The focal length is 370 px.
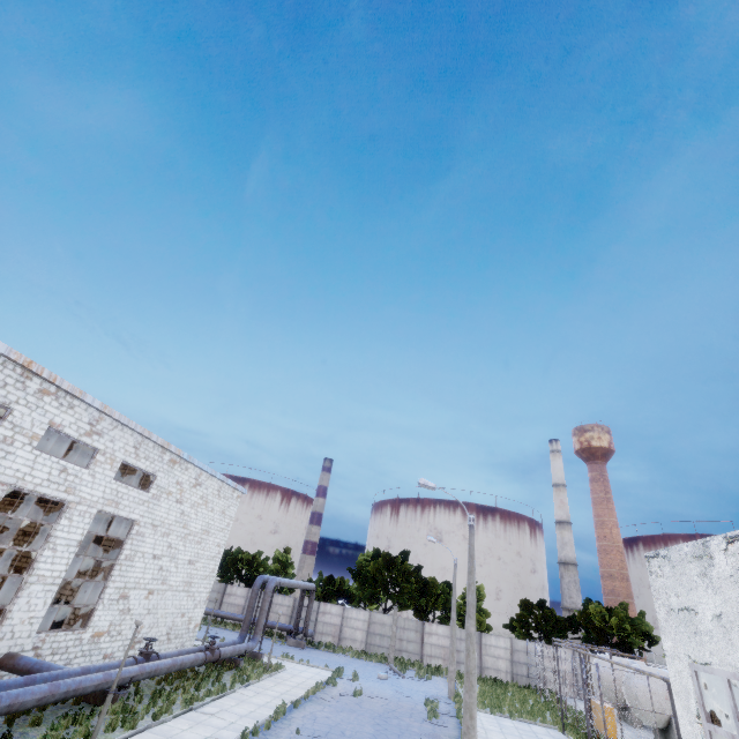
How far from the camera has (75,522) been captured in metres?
17.3

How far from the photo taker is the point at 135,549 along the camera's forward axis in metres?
20.8

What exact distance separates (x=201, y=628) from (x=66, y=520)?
87.7 feet

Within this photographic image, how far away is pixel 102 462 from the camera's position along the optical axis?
18.5 meters

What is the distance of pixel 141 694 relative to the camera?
1675 centimetres

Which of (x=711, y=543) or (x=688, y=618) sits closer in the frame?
(x=711, y=543)

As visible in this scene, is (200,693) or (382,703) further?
(382,703)

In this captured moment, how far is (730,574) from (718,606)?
101 centimetres

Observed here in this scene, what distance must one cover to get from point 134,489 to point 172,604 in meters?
9.23

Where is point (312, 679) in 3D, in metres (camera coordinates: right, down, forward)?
(-3.81, 20.65, 24.61)

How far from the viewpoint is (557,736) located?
21750mm

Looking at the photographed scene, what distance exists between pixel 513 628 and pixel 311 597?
2302 cm

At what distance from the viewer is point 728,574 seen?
28.8 feet

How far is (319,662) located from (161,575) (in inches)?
638

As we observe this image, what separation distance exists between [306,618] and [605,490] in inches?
2507

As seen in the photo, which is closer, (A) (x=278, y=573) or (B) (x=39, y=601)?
(B) (x=39, y=601)

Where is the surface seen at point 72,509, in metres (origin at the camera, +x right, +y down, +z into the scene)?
(-13.77, 6.50, 17.11)

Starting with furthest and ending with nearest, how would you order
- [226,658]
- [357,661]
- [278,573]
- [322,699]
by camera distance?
[278,573] → [357,661] → [226,658] → [322,699]

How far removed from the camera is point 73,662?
17516 mm

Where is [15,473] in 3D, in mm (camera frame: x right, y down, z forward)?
(-14150, 4178, 14773)

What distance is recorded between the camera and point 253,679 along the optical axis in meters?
21.7

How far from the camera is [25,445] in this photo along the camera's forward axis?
15.1 meters

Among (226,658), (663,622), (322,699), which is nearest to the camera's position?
(663,622)
